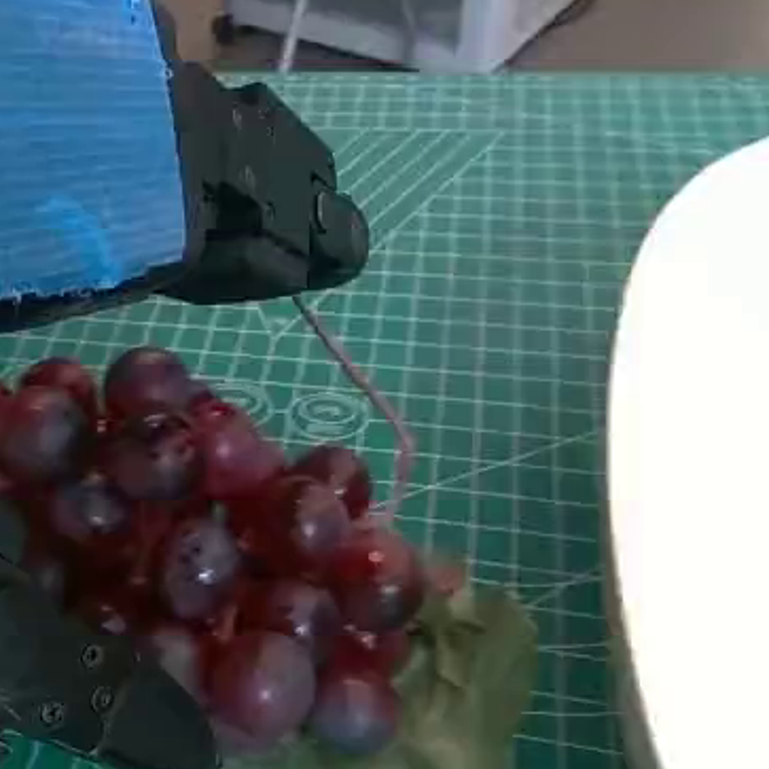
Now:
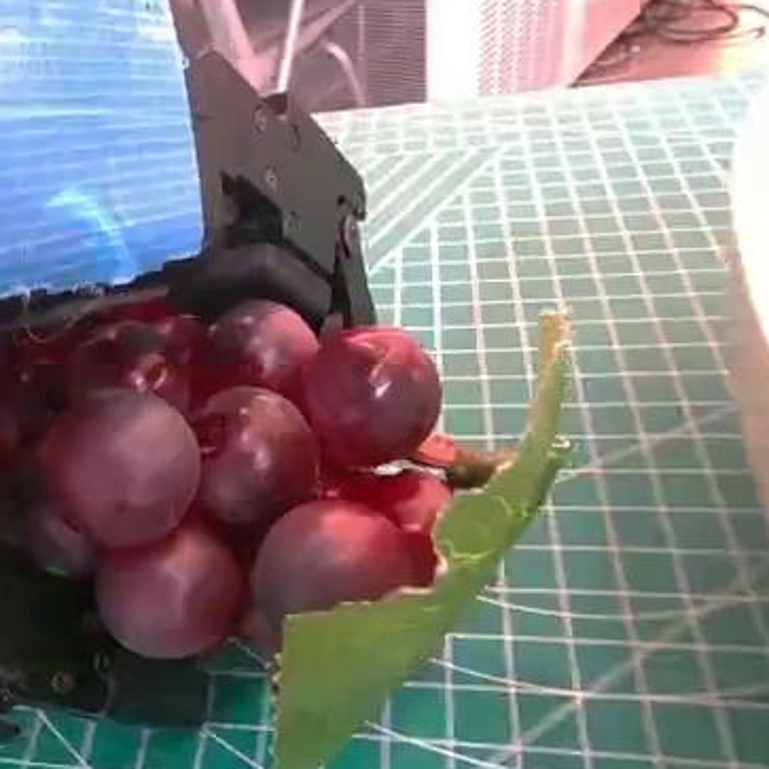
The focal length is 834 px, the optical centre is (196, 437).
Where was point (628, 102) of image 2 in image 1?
[616, 97]
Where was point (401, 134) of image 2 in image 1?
[411, 106]
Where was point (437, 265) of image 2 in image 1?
[423, 256]
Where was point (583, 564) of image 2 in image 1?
[494, 539]
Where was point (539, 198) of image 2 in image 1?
[521, 195]
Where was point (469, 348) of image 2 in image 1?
[438, 342]
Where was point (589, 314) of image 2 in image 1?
[541, 320]
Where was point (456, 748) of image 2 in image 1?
hidden
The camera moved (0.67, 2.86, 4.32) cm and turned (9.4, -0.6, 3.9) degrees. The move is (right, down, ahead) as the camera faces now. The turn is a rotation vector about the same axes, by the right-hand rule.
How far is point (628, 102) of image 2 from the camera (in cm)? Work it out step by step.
Same point in image 1: (616, 97)
Lens distortion: small
Without the rotation = (616, 97) rotated by (-9.4, 0.6, -3.9) degrees = (586, 220)
Disparity in y = 220 - 102 = 118 px
Pixels from centre = 220 - 437 = -217 px
Depth = (focal length * move down - pixels from centre * move ahead) / disparity = (834 * 2.86 - (-217) * 4.32) / 118 = (2385.24 - (-937.44)) / 118 = 3322.68 / 118 = 28.2 cm
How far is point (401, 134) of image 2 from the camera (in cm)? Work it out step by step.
Same point in image 1: (411, 106)
Lens distortion: small
Without the rotation = (411, 106) rotated by (-9.4, 0.6, -3.9) degrees = (392, 242)
Disparity in y = 242 - 134 = 108 px
Pixels from centre = 242 - 437 = -195 px
Depth = (focal length * move down - pixels from centre * move ahead) / disparity = (834 * 2.86 - (-195) * 4.32) / 108 = (2385.24 - (-842.4)) / 108 = 3227.64 / 108 = 29.9 cm
